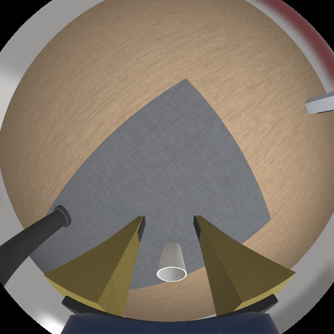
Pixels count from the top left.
**Question:** Tell me the gap between the fingertips and the cup.
**Answer:** 9.1 inches

